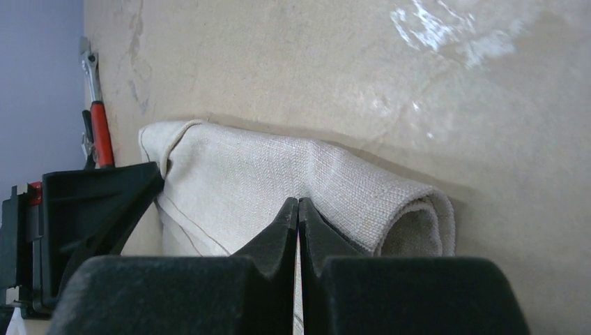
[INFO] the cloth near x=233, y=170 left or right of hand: left
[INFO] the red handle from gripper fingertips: 40cm
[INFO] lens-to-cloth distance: 19cm
